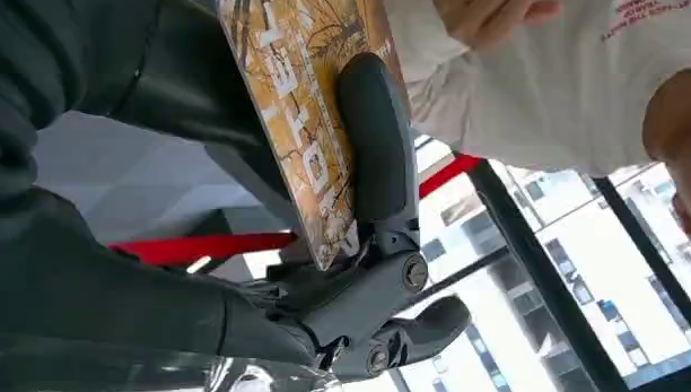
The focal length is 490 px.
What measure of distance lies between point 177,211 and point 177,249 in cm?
189.7

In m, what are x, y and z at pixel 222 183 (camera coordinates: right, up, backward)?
(-0.682, 0.071, -2.797)

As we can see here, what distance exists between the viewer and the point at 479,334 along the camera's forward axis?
3537 mm

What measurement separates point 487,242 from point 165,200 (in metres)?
2.20

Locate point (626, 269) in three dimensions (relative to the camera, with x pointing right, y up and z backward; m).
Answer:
(1.764, -0.463, -2.951)

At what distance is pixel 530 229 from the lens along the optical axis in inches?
127.57

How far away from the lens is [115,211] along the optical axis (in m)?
2.50

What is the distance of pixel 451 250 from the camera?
12.124 feet

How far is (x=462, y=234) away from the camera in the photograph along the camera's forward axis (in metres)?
3.65

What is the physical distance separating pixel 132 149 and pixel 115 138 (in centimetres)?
13.1

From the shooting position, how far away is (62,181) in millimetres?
2070

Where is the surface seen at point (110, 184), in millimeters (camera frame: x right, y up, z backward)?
(-1053, 52, -2264)

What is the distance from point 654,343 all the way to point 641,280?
0.38 metres

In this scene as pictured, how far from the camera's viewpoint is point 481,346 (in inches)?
138.70

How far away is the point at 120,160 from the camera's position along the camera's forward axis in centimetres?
214.0

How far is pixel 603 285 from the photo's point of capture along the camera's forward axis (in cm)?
302.1
